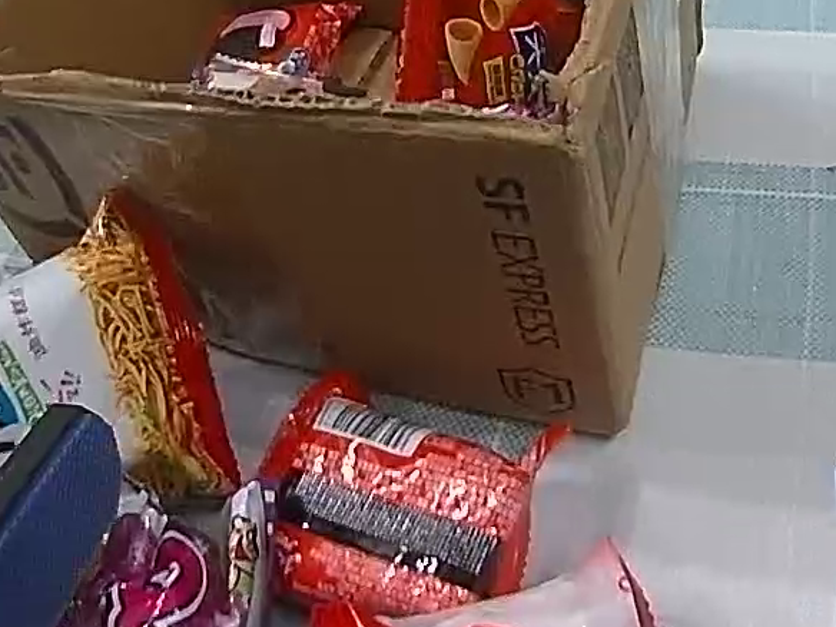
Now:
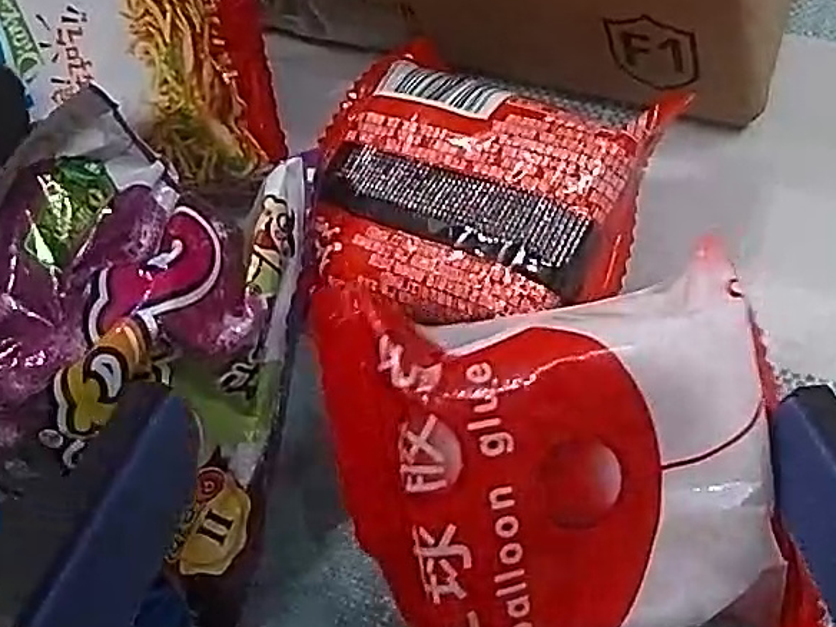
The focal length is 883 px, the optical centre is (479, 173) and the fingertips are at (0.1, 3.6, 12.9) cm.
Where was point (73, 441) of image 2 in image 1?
out of view
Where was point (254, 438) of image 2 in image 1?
out of view
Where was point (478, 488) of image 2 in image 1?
out of view
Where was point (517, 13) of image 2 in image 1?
[426, 363]
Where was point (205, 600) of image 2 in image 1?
out of view
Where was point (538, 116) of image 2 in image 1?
[451, 454]
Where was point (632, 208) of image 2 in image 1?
[527, 523]
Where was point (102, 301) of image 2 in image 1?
[116, 610]
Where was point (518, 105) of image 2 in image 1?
[435, 444]
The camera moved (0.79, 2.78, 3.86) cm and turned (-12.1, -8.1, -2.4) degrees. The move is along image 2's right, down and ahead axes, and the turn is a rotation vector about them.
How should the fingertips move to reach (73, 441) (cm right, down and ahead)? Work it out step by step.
Same point in image 1: out of view, so can't triangulate
Depth ~ 11.4 cm
Right of the camera ~ -5.9 cm
Down from the camera ~ 3.9 cm
From the fingertips = (right, down, depth) - fingertips = (-5.9, 3.9, 11.4) - (0.1, 3.6, 12.9) = (-6.0, 0.3, -1.5) cm
Between the fingers? no
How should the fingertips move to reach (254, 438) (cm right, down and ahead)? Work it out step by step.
Same point in image 1: out of view, so can't triangulate
Depth ~ 13.0 cm
Right of the camera ~ -3.5 cm
Down from the camera ~ 4.1 cm
From the fingertips = (right, down, depth) - fingertips = (-3.5, 4.1, 13.0) - (0.1, 3.6, 12.9) = (-3.6, 0.5, 0.1) cm
Between the fingers? maybe
